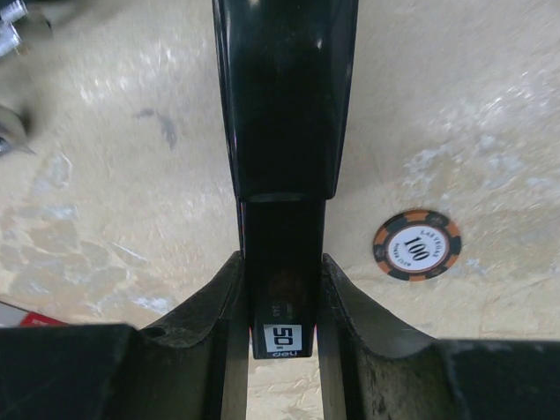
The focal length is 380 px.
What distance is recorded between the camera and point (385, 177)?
0.162 meters

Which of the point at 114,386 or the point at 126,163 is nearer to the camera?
the point at 114,386

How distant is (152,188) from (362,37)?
0.110 m

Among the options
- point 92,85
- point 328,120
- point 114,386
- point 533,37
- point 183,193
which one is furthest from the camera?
point 183,193

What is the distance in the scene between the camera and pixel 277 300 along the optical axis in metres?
0.121

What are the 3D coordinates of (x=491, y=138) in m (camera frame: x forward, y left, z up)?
(0.149, -0.083, 0.028)

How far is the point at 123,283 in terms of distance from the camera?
213 mm

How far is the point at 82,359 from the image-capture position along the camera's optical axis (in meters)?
0.032

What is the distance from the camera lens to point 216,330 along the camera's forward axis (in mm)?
77

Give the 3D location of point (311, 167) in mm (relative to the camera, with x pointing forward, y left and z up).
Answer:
(92, -8, 10)

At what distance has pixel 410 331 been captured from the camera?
7.6cm

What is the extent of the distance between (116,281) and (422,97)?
180 mm

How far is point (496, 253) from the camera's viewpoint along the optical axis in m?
0.177

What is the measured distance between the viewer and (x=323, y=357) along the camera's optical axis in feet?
0.354

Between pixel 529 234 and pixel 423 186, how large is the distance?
0.056 meters

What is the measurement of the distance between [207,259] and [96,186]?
6.3cm

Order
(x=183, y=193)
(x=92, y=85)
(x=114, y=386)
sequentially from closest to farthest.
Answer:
1. (x=114, y=386)
2. (x=92, y=85)
3. (x=183, y=193)

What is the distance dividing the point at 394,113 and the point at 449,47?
0.095 ft

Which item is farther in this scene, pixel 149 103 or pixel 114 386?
pixel 149 103

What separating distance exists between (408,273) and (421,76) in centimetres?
9.3

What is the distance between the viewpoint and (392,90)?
0.471ft

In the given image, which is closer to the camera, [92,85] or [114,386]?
[114,386]

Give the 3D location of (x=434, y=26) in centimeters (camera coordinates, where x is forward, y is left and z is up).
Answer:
(13.1, -5.3, 6.3)
